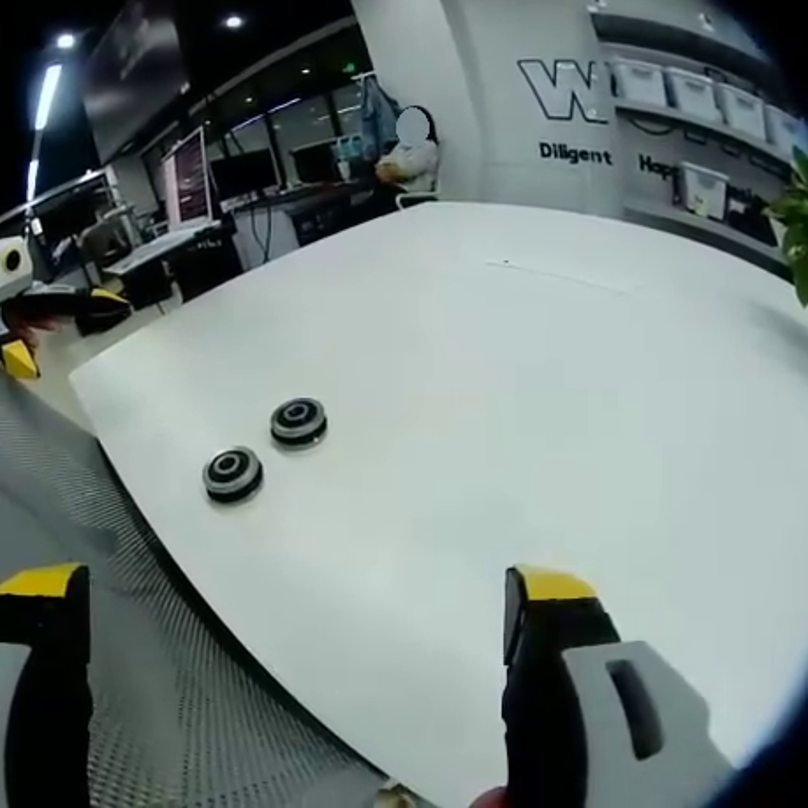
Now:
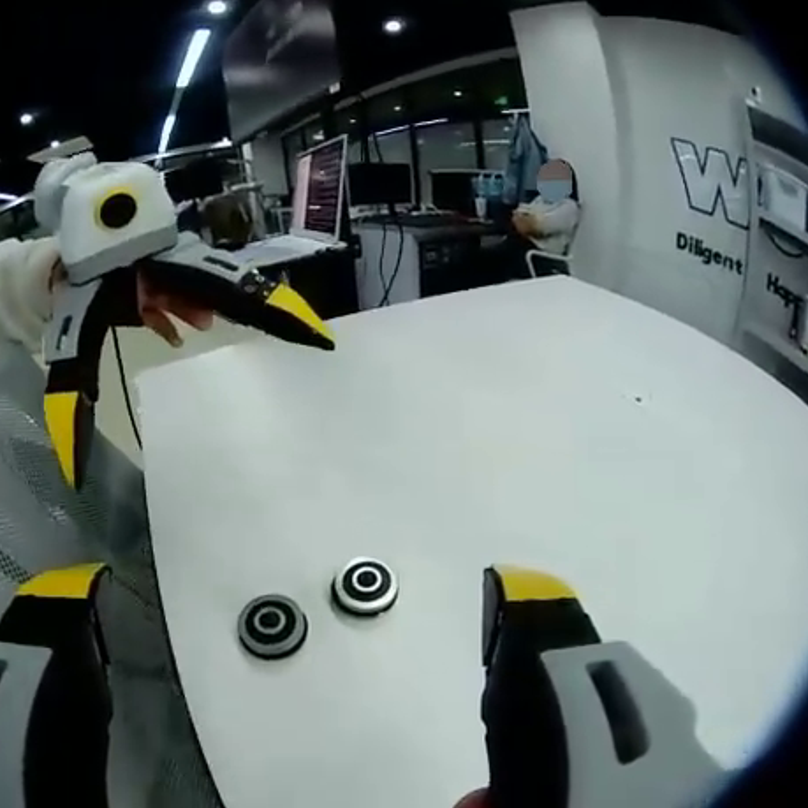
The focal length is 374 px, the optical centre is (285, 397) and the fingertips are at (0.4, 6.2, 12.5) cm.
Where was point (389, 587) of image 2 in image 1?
[317, 414]
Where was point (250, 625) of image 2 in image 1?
[212, 472]
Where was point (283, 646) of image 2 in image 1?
[243, 481]
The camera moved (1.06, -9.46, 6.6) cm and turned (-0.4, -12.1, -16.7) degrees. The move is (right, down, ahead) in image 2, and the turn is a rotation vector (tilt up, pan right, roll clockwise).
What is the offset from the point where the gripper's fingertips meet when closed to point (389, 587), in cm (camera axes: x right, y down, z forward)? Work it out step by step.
In image 1: (317, 414)
Lens distortion: too large to triangulate
Depth by eye ≈ 20.8 cm
Right of the camera ≈ 6.6 cm
Down from the camera ≈ 12.0 cm
Offset = (right, down, depth) - fingertips = (6.6, 12.0, 20.8) - (0.4, 6.2, 12.5) = (6.2, 5.8, 8.3) cm
Is that point where the fingertips would close? no
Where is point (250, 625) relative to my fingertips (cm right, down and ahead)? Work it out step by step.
In image 1: (212, 472)
Lens distortion: too large to triangulate
Depth by eye ≈ 19.8 cm
Right of the camera ≈ -2.1 cm
Down from the camera ≈ 14.0 cm
Offset = (right, down, depth) - fingertips = (-2.1, 14.0, 19.8) - (0.4, 6.2, 12.5) = (-2.5, 7.8, 7.3) cm
Is that point where the fingertips would close? no
